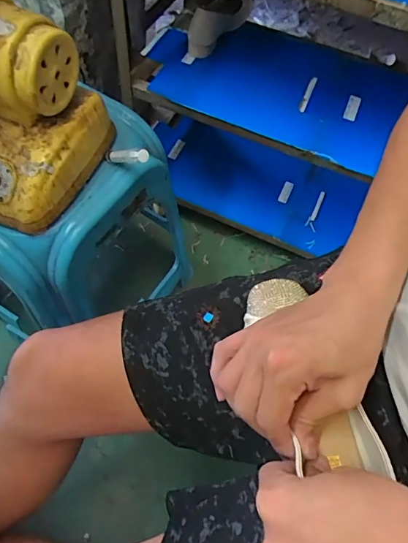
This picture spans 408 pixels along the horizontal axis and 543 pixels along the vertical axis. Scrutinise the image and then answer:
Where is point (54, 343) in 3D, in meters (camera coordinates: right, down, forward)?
(-0.166, 0.079, 0.466)

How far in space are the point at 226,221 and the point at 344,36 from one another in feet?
2.997

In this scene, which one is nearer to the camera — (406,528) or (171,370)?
(406,528)

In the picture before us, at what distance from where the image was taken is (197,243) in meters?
1.103

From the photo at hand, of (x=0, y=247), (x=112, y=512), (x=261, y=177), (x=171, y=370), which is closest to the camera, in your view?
(x=171, y=370)

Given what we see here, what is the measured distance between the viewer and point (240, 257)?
108.8 cm

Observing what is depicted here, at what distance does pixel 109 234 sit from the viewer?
2.017ft

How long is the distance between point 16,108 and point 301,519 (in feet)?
1.624

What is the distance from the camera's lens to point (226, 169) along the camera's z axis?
110.3 cm

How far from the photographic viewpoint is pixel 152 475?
88.7 centimetres

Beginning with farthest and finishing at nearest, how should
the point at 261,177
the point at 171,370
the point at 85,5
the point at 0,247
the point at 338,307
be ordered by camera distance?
1. the point at 261,177
2. the point at 85,5
3. the point at 0,247
4. the point at 171,370
5. the point at 338,307

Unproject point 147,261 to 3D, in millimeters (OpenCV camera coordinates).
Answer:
(-148, -25, 1095)

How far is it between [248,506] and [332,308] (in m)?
0.213

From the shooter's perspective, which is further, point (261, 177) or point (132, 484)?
point (261, 177)

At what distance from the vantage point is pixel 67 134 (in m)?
0.526

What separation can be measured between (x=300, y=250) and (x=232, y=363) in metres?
0.729

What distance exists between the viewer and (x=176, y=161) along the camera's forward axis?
1111 millimetres

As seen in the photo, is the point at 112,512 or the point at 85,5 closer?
the point at 85,5

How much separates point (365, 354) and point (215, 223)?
807mm

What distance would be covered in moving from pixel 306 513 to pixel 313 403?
0.092 meters

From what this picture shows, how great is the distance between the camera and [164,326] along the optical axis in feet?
1.483

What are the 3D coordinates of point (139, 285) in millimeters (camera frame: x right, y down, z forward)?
(-167, 36, 1082)

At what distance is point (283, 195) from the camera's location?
1083mm
